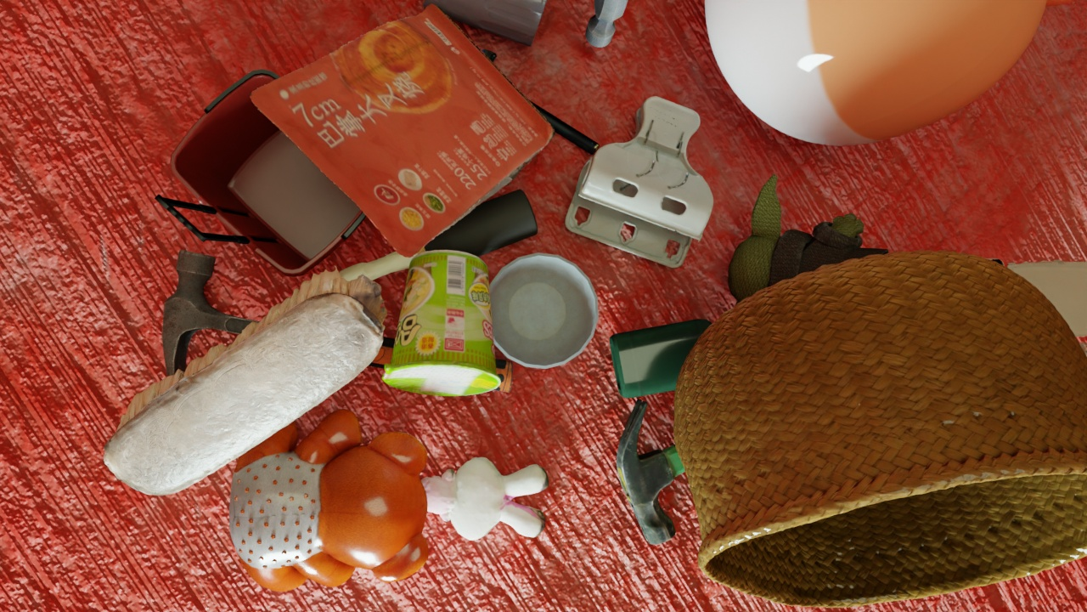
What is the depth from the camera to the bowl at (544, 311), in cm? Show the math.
Opposite edges: (544, 253), (544, 369)
Real size across the view ≈ 10.9 cm
Size in pixels = 369 - 253 = 116 px
Focal length ≈ 780 px
Depth = focal length × real size / size in pixels = 780 × 10.9 / 116 = 73.3 cm
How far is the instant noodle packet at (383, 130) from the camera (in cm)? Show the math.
Opposite edges: (339, 47), (483, 200)
Real size across the view ≈ 17.0 cm
Size in pixels = √((483 - 339)² + (200 - 47)²) = 210 px
Depth = focal length × real size / size in pixels = 780 × 17.0 / 210 = 63.1 cm
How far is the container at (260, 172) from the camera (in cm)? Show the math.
Opposite edges: (206, 107), (324, 256)
Real size across the view ≈ 15.3 cm
Size in pixels = √((324 - 206)² + (256 - 107)²) = 190 px
Depth = focal length × real size / size in pixels = 780 × 15.3 / 190 = 62.8 cm
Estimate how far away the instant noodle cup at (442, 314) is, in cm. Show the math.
Opposite edges: (442, 250), (442, 395)
Real size across the view ≈ 12.5 cm
Size in pixels = 395 - 250 = 145 px
Depth = focal length × real size / size in pixels = 780 × 12.5 / 145 = 67.2 cm
